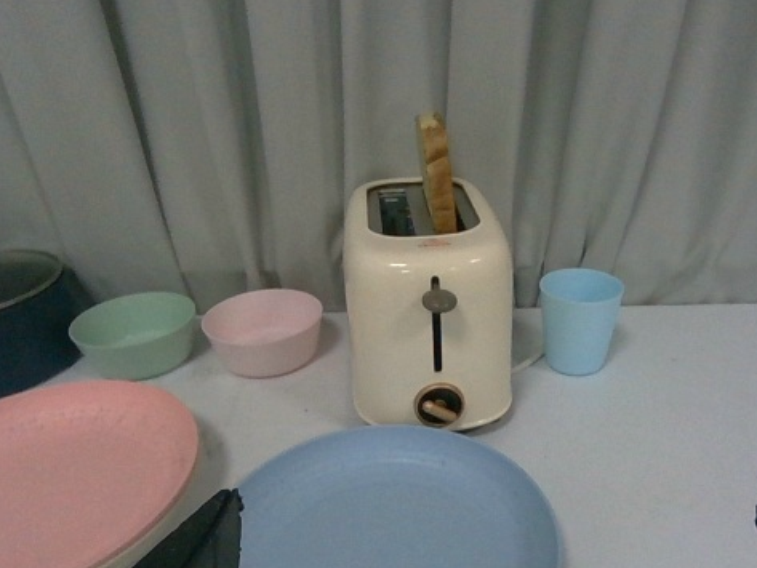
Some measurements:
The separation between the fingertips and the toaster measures 353 mm.
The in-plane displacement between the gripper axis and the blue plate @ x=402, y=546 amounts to 23 mm left and 256 mm down.
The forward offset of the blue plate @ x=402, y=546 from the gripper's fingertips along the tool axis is 226 mm.
